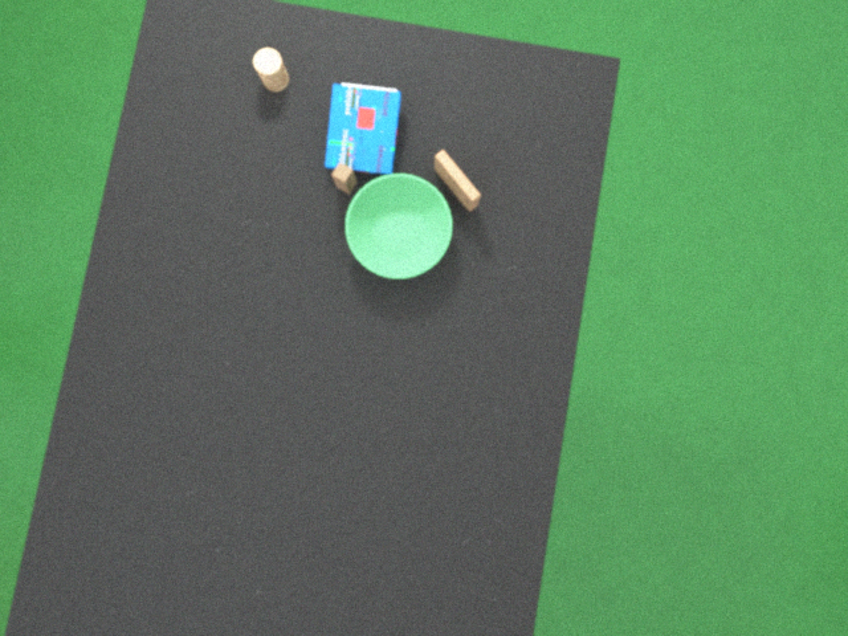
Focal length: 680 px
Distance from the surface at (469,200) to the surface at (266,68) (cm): 30.6
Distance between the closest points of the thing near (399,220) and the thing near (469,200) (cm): 2.2
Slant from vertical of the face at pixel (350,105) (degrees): 78
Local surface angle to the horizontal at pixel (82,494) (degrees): 0
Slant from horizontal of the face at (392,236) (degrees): 0
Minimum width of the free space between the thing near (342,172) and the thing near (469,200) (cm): 10.4
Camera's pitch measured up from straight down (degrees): 6
